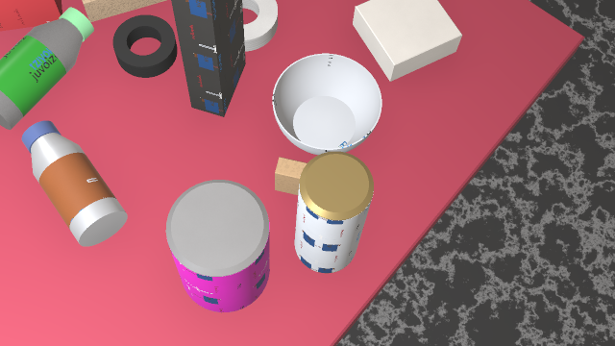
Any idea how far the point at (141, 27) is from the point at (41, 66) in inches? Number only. 4.0
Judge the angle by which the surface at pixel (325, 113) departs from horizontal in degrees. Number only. 0
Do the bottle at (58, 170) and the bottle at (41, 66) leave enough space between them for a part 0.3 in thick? yes
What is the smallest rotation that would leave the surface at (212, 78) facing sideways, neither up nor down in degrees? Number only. 0
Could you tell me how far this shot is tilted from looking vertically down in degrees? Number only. 24
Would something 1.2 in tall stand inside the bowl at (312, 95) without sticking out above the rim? yes
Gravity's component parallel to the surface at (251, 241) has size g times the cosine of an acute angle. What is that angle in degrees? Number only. 90
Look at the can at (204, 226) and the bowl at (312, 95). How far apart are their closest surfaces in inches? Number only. 3.1
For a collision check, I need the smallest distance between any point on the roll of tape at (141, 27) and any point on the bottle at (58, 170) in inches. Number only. 3.4
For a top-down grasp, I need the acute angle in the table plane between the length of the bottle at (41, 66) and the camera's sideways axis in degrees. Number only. 55
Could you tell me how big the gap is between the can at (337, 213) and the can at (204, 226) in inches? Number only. 0.9
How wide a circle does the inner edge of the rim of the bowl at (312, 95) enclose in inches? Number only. 3.6
